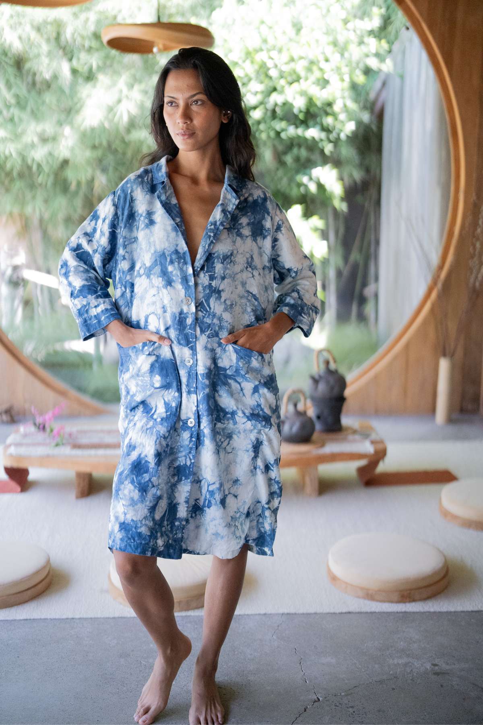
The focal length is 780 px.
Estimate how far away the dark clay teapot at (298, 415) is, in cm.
369.5
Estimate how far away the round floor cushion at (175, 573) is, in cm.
251.6
